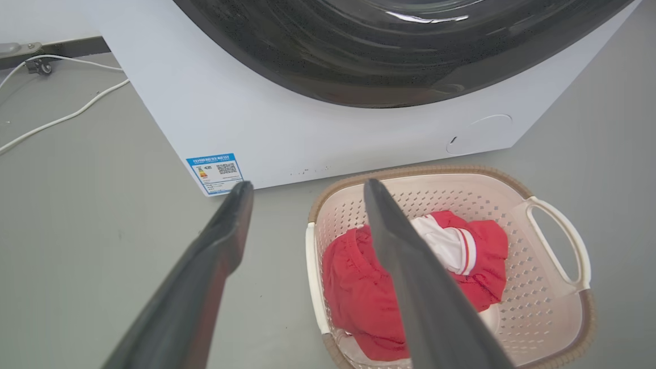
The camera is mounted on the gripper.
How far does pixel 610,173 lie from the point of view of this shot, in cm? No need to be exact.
Roughly 58 centimeters.
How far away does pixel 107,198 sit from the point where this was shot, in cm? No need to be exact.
Maybe 53 centimeters.
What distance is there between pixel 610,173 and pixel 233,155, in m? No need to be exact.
Approximately 0.75 meters.
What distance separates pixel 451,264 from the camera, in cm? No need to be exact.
Looks like 40 centimeters.
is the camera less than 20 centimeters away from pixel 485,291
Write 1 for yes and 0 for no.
0
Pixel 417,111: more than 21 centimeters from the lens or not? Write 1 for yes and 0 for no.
1
